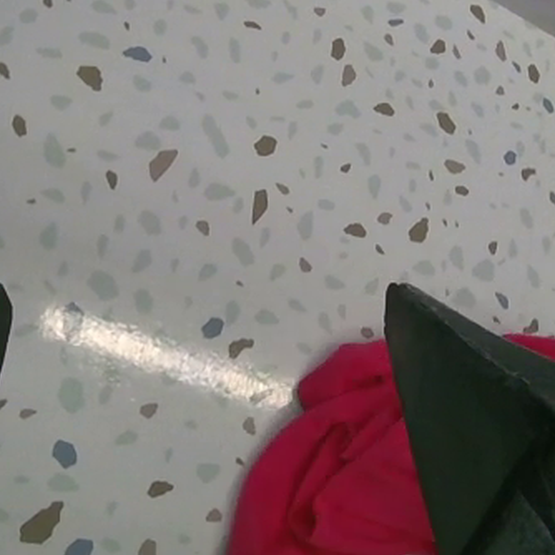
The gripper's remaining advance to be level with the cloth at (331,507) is 3 cm.
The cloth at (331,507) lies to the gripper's right.
